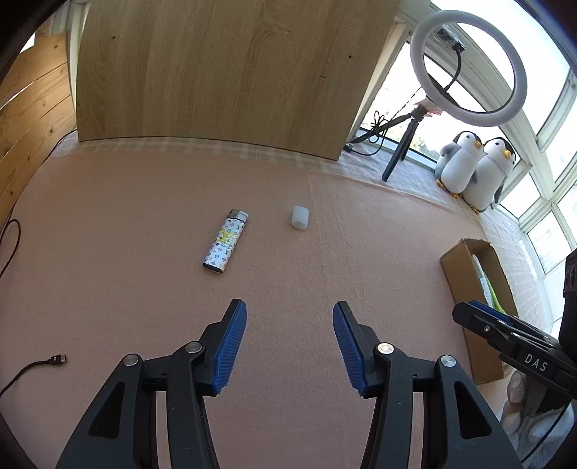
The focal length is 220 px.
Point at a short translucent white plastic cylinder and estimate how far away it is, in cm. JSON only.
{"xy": [300, 217], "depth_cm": 28.2}
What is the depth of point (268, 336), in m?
0.199
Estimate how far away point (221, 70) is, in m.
0.263
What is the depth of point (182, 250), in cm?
22.0
